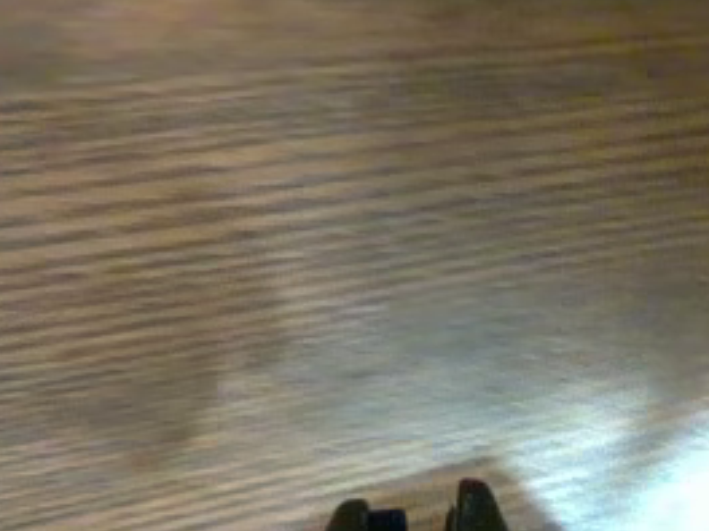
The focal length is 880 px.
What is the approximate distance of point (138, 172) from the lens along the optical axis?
10.5 cm

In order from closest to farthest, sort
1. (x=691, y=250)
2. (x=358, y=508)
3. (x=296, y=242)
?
1. (x=358, y=508)
2. (x=296, y=242)
3. (x=691, y=250)

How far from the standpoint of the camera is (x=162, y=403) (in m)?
0.11

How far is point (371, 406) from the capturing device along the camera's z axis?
122 millimetres

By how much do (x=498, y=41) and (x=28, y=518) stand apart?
8.6cm

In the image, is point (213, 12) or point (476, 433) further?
point (476, 433)

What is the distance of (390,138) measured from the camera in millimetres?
114

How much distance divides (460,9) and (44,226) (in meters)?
0.06

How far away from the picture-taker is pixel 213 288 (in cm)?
11.1

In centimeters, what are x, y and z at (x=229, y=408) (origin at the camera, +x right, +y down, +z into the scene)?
(-1.6, 1.9, 11.5)

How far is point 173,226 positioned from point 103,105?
0.054 feet

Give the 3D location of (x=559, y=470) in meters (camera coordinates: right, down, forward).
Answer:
(0.032, 0.032, 0.135)

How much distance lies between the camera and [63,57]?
9.9 centimetres

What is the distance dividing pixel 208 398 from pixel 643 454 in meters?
0.07

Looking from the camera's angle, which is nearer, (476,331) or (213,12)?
(213,12)

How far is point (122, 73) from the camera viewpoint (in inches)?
4.00

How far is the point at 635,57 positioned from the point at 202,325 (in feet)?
0.23

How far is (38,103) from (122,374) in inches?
1.34

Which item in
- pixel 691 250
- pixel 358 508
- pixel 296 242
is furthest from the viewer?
pixel 691 250

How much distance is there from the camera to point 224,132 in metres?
0.11

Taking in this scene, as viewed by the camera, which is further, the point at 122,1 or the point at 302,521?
the point at 302,521

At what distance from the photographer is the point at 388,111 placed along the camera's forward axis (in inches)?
4.43

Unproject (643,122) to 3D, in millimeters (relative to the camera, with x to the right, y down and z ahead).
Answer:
(42, -21, 125)
